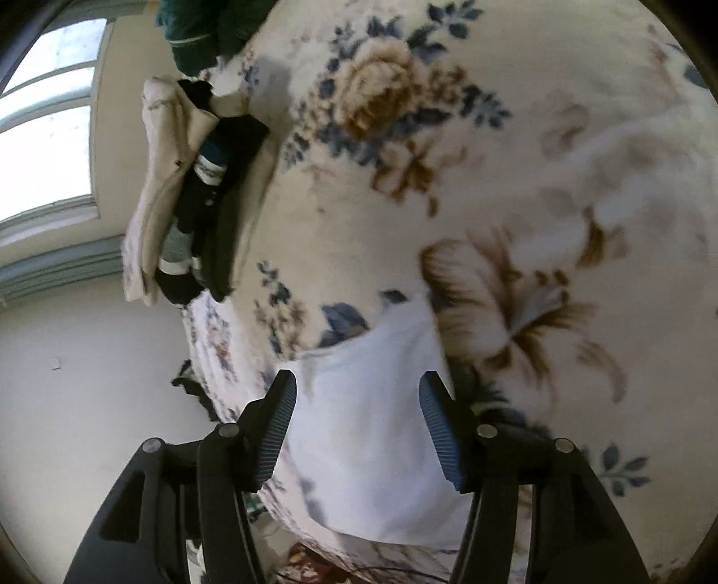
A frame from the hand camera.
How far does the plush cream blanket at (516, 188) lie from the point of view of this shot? The camera is 12.7 centimetres from the plush cream blanket at (516, 188).
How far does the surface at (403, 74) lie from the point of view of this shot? The camera is 15.6 centimetres from the surface at (403, 74).
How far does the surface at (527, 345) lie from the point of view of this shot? The camera is 14.0 centimetres from the surface at (527, 345).
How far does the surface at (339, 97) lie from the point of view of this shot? The camera is 20.4 centimetres from the surface at (339, 97).
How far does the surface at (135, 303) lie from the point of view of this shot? The camera is 171.3 centimetres from the surface at (135, 303).
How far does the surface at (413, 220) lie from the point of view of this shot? The camera is 18.4 centimetres from the surface at (413, 220).
